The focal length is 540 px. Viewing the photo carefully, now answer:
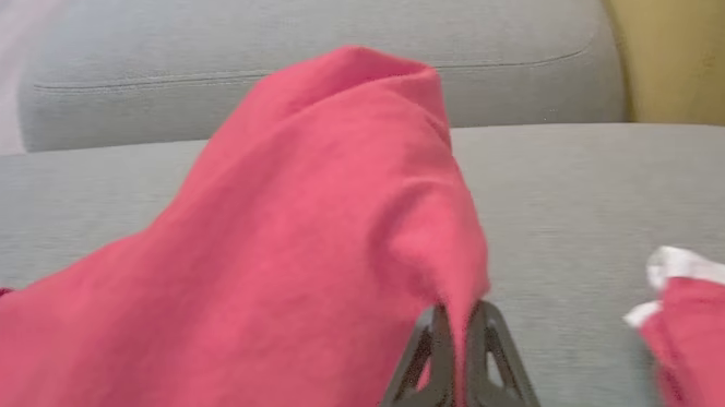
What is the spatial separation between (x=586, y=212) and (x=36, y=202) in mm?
294

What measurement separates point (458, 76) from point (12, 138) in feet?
3.16

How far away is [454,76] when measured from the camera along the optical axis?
17.92 inches

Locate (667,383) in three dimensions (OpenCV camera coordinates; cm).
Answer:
(10.2, 6.0, 16.2)

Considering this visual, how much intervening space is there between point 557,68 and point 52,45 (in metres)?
0.44

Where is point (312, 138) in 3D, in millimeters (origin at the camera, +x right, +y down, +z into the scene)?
(-11, -14, 128)

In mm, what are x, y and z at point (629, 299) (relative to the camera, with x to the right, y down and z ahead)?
(114, 40, 214)

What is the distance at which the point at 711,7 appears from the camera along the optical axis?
374 mm

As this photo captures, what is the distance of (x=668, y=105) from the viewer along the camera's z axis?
0.43 meters

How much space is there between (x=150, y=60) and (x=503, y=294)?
393mm

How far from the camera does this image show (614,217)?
25.4 cm

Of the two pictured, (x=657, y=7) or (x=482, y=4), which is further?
(x=482, y=4)

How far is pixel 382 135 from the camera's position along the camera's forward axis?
0.407 feet

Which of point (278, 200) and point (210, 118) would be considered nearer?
point (278, 200)

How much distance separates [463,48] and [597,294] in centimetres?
29.2

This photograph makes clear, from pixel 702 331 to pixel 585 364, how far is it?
1.89 inches

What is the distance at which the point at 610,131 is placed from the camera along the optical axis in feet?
1.08

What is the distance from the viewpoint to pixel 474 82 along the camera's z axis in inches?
17.87

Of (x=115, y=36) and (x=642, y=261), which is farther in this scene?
(x=115, y=36)

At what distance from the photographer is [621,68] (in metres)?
0.49

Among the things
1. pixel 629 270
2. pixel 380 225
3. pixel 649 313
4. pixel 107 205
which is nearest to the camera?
pixel 380 225

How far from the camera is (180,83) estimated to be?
48.9 cm

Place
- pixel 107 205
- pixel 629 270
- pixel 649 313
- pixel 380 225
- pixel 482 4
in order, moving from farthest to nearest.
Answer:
pixel 482 4
pixel 107 205
pixel 629 270
pixel 649 313
pixel 380 225
